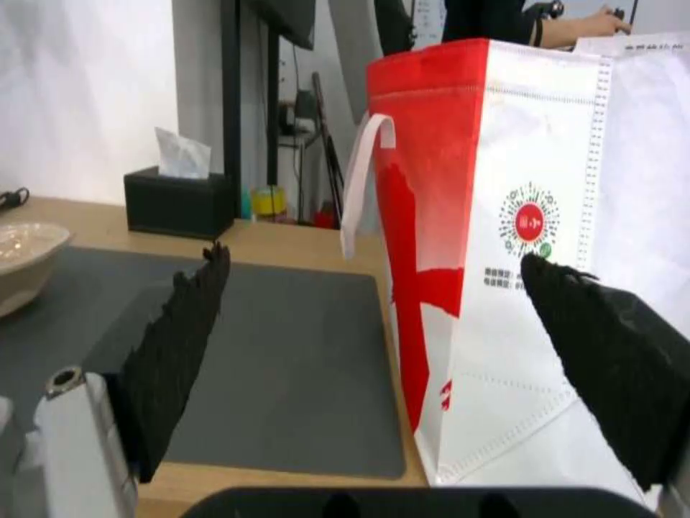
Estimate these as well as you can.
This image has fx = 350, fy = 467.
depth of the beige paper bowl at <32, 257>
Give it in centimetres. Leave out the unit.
44.7
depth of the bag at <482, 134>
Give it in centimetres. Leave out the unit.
26.0
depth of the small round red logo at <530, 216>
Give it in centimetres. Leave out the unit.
26.4
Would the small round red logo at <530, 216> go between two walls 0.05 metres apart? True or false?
true
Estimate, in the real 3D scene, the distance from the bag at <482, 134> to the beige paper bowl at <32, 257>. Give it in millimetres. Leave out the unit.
543
